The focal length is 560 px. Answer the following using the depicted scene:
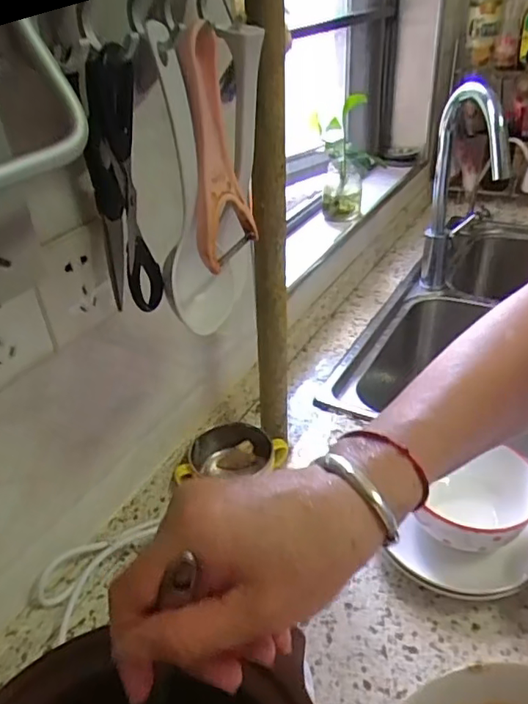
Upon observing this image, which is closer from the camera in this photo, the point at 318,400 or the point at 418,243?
the point at 318,400

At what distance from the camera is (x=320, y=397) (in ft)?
2.546

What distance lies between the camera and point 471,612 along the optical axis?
1.695ft

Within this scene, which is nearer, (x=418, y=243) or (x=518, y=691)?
(x=518, y=691)

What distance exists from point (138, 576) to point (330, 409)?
55.4 cm

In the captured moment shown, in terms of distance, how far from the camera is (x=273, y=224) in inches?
20.68

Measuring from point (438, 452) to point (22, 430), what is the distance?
0.333 m

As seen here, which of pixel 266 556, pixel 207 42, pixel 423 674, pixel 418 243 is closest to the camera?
pixel 266 556

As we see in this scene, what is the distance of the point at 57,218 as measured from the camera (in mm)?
423

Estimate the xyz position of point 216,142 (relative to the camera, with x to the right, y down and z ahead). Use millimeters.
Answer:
(-30, -135, 359)

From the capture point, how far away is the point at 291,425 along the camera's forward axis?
0.729 meters

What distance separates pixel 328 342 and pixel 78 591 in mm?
519

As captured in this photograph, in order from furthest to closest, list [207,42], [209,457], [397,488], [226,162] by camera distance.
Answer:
[209,457]
[226,162]
[207,42]
[397,488]

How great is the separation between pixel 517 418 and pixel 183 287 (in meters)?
0.227

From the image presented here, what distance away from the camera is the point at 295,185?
1175 mm

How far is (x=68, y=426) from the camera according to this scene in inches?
19.39

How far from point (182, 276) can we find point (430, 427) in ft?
0.659

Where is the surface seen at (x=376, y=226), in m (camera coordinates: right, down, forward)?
(0.220, -0.245, 1.094)

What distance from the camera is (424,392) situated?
0.915 feet

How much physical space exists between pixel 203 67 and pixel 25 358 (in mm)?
244

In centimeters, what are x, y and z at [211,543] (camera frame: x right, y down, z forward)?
(-2.0, 7.3, 21.3)

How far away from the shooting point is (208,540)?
0.700ft

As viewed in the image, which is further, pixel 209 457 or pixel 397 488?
pixel 209 457
